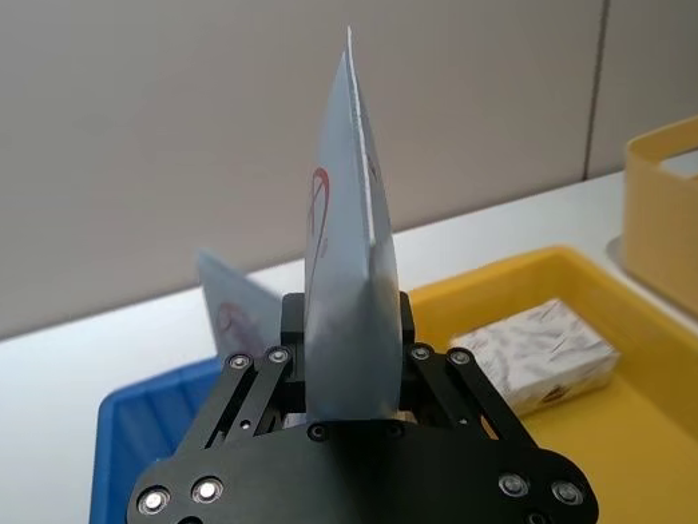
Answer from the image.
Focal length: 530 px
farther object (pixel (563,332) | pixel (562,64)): Pixel (562,64).
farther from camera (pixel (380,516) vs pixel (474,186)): Pixel (474,186).
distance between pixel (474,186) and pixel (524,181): 7.2 centimeters.
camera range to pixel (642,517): 30.4 centimeters.
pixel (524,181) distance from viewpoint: 62.5 centimeters.
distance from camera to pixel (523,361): 35.1 centimeters.
